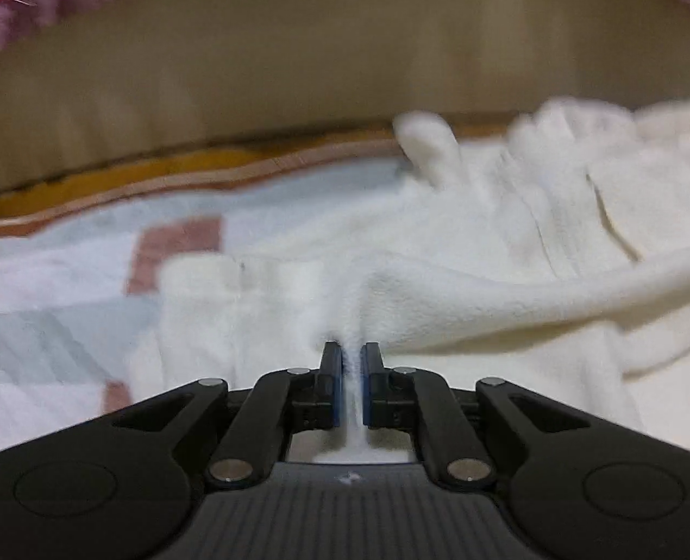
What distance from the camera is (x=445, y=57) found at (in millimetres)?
303

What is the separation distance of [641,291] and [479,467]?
157 millimetres

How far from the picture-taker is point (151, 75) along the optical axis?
28.4 centimetres

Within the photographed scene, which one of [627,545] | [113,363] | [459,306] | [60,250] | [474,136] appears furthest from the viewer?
[474,136]

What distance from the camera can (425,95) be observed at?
0.329m

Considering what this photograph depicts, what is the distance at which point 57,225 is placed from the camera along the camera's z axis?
297 millimetres

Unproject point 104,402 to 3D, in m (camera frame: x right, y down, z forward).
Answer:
(-0.140, 0.074, 0.199)

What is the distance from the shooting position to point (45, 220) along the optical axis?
30.3cm

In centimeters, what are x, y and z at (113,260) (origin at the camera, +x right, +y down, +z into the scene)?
(-17.4, -1.2, 26.8)

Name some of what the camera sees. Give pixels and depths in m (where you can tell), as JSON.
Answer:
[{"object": "patterned mat", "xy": [33, 335], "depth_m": 0.231}, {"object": "cream fleece garment", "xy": [533, 270]}]

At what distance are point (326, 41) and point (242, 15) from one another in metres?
0.072

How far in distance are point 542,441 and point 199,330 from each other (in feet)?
0.540

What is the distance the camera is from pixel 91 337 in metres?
0.230

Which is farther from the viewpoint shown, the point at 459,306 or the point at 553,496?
the point at 459,306

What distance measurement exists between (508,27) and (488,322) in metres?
0.276

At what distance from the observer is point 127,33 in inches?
9.79

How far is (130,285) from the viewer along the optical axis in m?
0.253

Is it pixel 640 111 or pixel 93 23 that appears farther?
pixel 640 111
